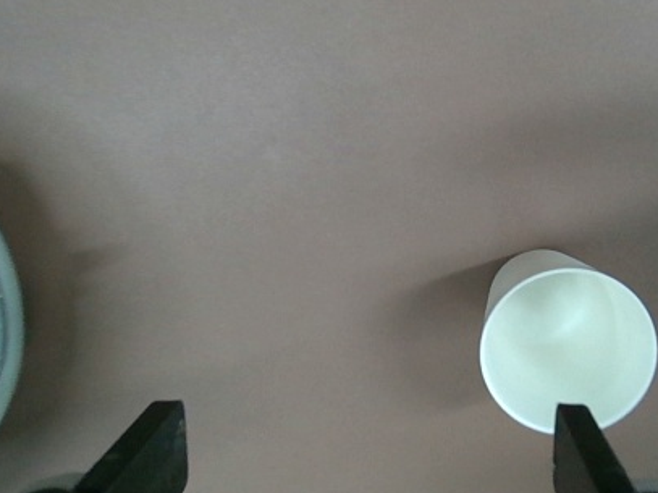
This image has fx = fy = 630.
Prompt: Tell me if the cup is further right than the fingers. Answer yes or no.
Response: Yes

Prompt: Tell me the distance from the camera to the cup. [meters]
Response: 0.352

